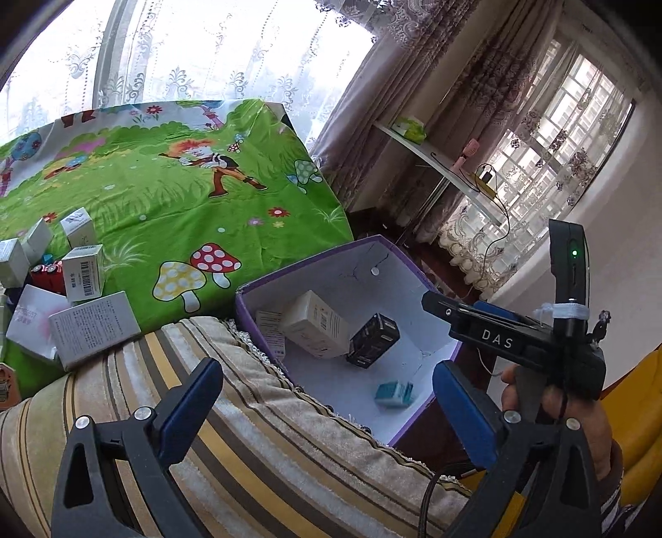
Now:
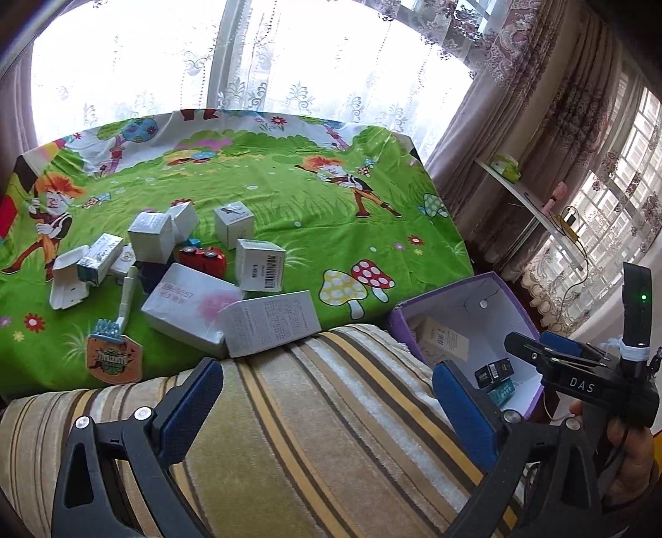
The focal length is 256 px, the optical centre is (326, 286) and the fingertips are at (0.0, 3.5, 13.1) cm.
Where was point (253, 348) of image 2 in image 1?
[65, 361]
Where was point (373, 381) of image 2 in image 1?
[164, 388]
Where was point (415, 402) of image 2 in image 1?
[209, 414]
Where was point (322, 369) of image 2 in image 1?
[121, 378]
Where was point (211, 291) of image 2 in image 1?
[48, 308]
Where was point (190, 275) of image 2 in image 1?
[36, 294]
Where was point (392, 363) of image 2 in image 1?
[194, 364]
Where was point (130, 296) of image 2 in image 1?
[4, 324]
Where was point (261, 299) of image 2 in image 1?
[72, 309]
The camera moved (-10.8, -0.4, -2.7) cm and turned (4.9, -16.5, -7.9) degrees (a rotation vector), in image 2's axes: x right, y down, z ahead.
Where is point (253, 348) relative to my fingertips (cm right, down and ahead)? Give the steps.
In image 1: (65, 361)
Lens distortion: too large to triangulate
Depth ≈ 18.2 cm
Right of the camera ≈ -5.5 cm
Down from the camera ≈ 4.7 cm
Offset = (right, down, depth) - fingertips = (-5.5, 4.7, 18.2) - (0.0, 3.5, 13.1) = (-5.5, 1.2, 5.1) cm
Would the fingertips close on that exact spot? no
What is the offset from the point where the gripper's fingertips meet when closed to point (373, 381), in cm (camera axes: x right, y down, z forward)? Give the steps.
In image 1: (164, 388)
Lens distortion: too large to triangulate
Depth ≈ 17.9 cm
Right of the camera ≈ 3.5 cm
Down from the camera ≈ 7.1 cm
Offset = (right, down, depth) - fingertips = (3.5, 7.1, 17.9) - (0.0, 3.5, 13.1) = (3.5, 3.6, 4.8) cm
Would the fingertips close on that exact spot? no
